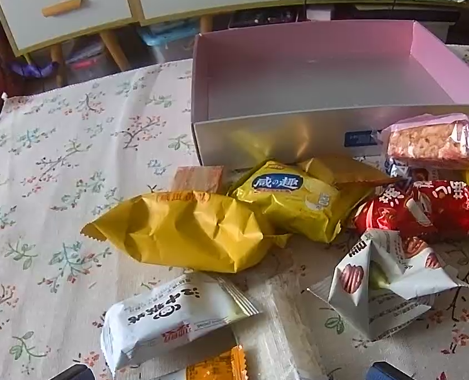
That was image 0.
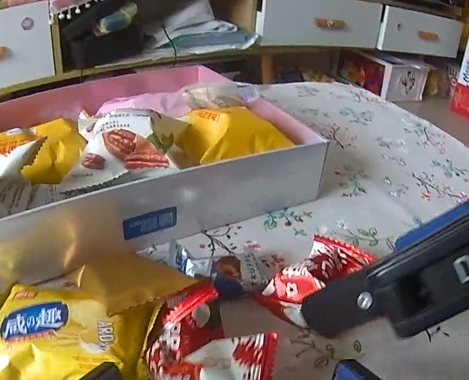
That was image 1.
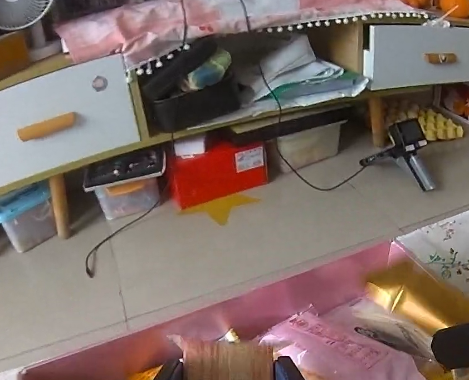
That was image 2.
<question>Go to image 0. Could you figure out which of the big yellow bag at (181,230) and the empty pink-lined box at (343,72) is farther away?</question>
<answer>The empty pink-lined box.</answer>
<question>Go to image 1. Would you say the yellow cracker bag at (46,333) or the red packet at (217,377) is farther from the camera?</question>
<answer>The yellow cracker bag.</answer>
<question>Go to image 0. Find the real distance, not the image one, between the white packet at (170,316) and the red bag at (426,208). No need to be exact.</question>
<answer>Around 161 mm.</answer>
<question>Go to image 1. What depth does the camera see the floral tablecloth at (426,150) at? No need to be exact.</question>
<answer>Around 393 mm.</answer>
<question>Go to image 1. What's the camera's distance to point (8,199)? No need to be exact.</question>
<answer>Around 210 mm.</answer>
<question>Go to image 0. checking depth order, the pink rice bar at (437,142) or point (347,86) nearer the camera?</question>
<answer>The pink rice bar at (437,142).</answer>
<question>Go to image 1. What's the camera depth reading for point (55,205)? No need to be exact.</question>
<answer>Around 191 mm.</answer>
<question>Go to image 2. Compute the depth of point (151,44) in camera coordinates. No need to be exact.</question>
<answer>Around 776 mm.</answer>
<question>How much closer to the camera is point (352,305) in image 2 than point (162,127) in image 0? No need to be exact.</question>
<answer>123 mm.</answer>
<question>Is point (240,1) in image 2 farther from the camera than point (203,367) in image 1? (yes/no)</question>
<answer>Yes.</answer>
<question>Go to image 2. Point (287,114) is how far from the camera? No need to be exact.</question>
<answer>Around 966 mm.</answer>
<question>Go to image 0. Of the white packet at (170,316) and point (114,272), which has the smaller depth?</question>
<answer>The white packet at (170,316).</answer>
